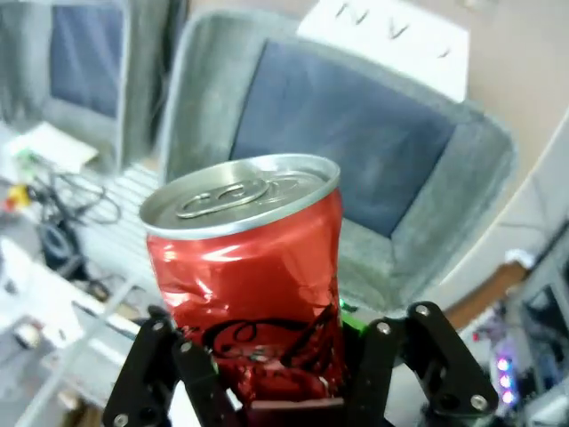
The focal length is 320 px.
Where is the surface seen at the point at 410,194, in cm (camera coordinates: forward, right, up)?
(34.3, 14.0, 2.8)

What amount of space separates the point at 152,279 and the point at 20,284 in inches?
23.11

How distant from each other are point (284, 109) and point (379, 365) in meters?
0.294

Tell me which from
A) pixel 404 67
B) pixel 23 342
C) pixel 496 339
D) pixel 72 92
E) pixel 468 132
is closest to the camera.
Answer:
pixel 404 67

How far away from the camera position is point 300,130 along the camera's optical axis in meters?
0.340

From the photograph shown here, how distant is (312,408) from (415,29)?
259 millimetres

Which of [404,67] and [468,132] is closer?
[404,67]

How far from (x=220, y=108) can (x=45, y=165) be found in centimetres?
61.7

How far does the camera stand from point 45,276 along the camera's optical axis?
0.773 metres

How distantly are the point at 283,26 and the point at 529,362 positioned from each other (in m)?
1.641

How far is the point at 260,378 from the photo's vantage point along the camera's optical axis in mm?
98

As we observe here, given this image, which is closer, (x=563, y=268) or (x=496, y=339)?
(x=563, y=268)

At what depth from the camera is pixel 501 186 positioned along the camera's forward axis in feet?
0.720

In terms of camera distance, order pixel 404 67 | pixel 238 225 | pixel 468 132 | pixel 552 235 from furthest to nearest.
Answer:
pixel 552 235 > pixel 468 132 > pixel 404 67 > pixel 238 225

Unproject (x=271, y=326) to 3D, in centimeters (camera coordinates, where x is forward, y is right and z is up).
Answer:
(10.5, -0.4, -3.6)

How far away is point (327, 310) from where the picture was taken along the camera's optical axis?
0.108m

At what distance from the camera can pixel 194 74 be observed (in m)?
0.268

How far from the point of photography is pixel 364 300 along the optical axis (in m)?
0.320

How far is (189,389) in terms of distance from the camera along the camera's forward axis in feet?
0.271

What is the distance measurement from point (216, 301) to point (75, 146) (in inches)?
14.91

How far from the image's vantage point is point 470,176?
279 millimetres

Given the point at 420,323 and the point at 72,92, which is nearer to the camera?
the point at 420,323

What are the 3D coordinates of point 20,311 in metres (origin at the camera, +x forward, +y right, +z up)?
(0.677, -0.752, -0.263)
